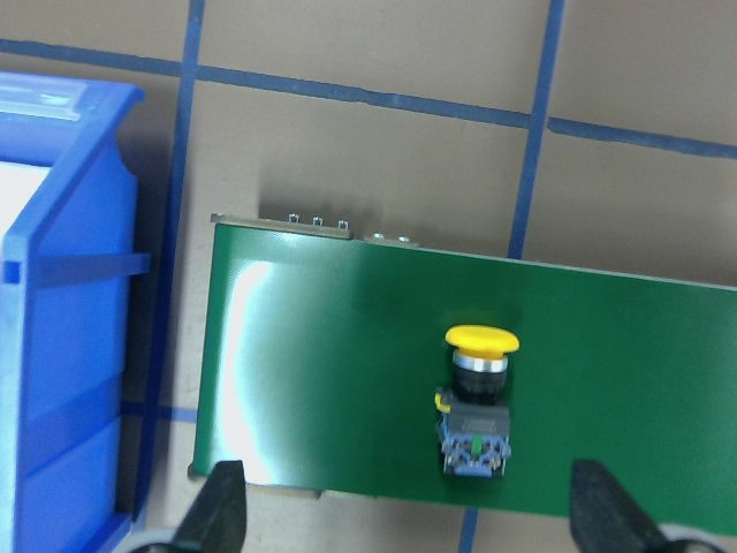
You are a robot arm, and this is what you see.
farther from lens, the spot at pixel (20, 244) or the spot at pixel (462, 490):
spot at pixel (462, 490)
est. distance the spot at pixel (333, 242) to the spot at pixel (567, 290) (centimetres):
13.7
viewer distance to the spot at pixel (31, 282) (centimetres):
24.1
the spot at pixel (323, 265) depth estimate (centimetres):
30.5
the spot at pixel (567, 290) depth (from camera) (centimetres):
30.6
Euclidean distance the spot at pixel (323, 265) to the spot at pixel (20, 244) (centimetres):
14.5
est. distance the spot at pixel (462, 490) to the spot at pixel (31, 282) (centimetres):
25.3
the spot at pixel (411, 449) distance from lens (centimetres):
31.5
